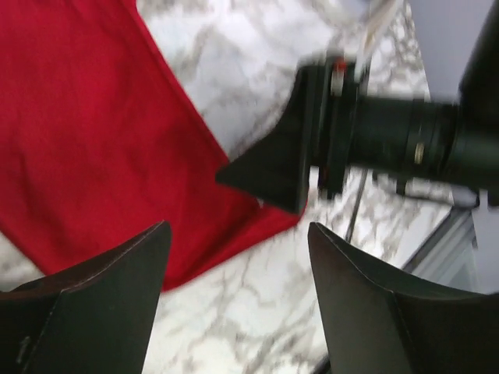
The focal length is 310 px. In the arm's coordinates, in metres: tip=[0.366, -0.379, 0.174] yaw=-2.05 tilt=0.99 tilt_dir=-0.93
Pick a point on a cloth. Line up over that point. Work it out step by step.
Cloth: pixel (110, 153)
Where the gripper would land: (152, 209)
Error right in the picture ≈ -0.036 m
Error up in the picture ≈ 0.049 m
Picture right, in the arm's axes = (cos(yaw), sin(yaw)) = (cos(-2.05), sin(-2.05)) = (-0.461, -0.887)
Picture up, in the arm's axes = (-sin(yaw), cos(yaw)) = (0.887, -0.461)
Move = error right × picture right + error up × picture up = -0.036 × (-0.461, -0.887) + 0.049 × (0.887, -0.461) = (0.060, 0.009) m
Target = tip + move = (0.366, -0.379) + (0.060, 0.009) = (0.426, -0.370) m
Distance to move = √(0.060² + 0.009²) = 0.061 m
Lined up before moving (within 0.02 m)? 0.061 ≥ 0.02, so no
